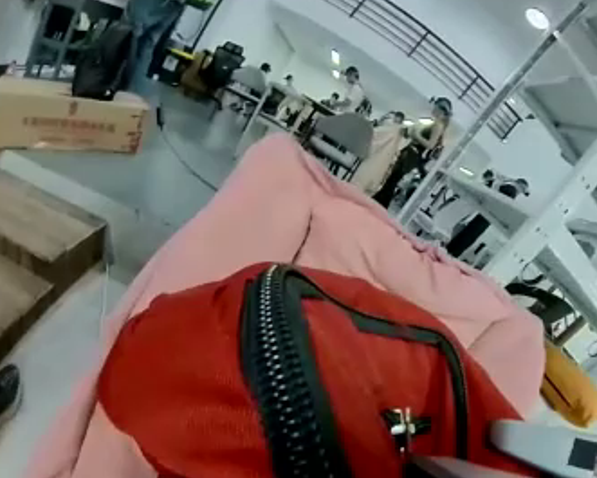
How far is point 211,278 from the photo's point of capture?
33.7 cm

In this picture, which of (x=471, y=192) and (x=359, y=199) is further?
(x=471, y=192)

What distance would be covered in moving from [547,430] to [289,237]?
1.229 feet

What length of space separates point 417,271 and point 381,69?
5768mm

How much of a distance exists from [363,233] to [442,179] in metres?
0.628

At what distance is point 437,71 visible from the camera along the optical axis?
4.788 meters

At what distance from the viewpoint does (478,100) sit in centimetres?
472.0

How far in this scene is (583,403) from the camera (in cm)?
42.1

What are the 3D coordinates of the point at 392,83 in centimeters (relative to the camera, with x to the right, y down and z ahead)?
(157.8, -305.5, 499.3)

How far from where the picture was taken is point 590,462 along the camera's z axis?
2.44 inches

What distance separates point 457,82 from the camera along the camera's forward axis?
4.780 metres

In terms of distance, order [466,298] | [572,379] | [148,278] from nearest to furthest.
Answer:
[148,278] < [466,298] < [572,379]

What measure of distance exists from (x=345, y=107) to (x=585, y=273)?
4.363 m

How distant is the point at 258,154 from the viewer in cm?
40.6

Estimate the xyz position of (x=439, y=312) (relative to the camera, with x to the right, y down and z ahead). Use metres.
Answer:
(0.211, 0.107, 0.367)

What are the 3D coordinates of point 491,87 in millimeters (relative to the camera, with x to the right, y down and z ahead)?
(3552, -3372, 4605)

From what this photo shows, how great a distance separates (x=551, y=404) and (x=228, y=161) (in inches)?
101.33

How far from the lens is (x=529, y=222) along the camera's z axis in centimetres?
36.7

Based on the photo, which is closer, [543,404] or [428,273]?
[428,273]

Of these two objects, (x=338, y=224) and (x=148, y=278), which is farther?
(x=338, y=224)

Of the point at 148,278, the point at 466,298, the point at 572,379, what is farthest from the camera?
the point at 572,379

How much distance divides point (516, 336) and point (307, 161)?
478 millimetres

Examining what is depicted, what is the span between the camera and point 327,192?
44.2 cm
